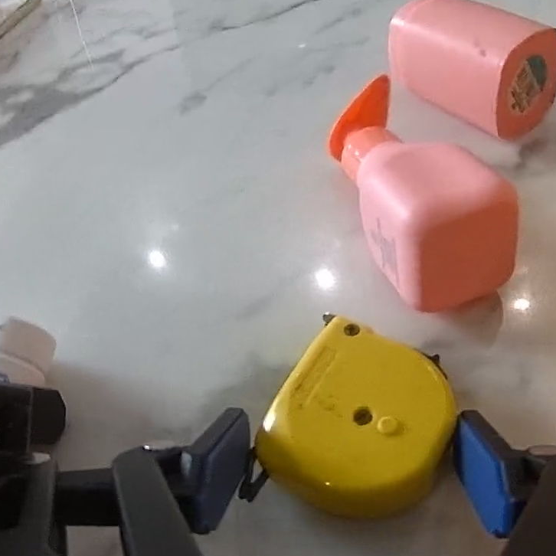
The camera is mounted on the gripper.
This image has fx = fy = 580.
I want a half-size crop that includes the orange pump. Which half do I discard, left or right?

left

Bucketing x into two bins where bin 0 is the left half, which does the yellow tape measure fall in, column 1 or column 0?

column 1

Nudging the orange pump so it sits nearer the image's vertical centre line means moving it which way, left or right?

left

